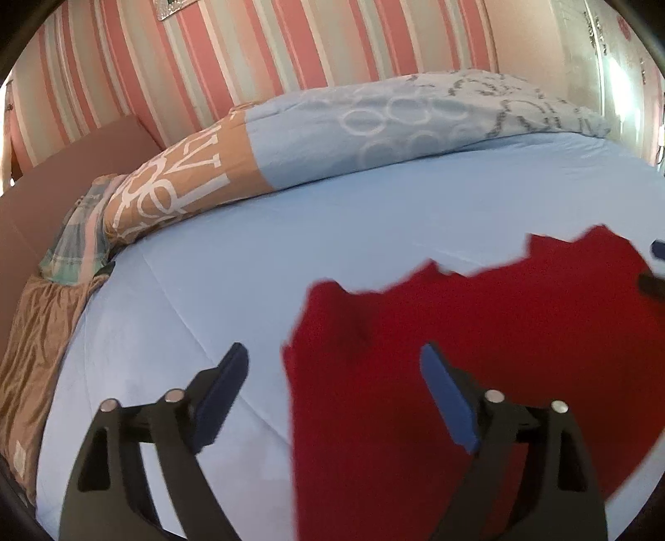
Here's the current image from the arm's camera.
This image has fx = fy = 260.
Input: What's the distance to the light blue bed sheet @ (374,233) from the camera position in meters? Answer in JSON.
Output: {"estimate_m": 0.332}
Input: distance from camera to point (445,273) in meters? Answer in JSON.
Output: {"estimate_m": 0.239}
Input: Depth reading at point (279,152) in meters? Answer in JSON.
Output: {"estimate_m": 0.467}
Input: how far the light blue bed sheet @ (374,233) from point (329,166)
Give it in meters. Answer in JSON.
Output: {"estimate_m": 0.228}
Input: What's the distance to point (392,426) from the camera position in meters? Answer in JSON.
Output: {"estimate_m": 0.141}
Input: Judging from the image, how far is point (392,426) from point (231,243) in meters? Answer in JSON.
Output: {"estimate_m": 0.379}
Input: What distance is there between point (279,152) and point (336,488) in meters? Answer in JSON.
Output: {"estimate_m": 0.524}
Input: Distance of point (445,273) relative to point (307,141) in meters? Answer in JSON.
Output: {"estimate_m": 0.379}
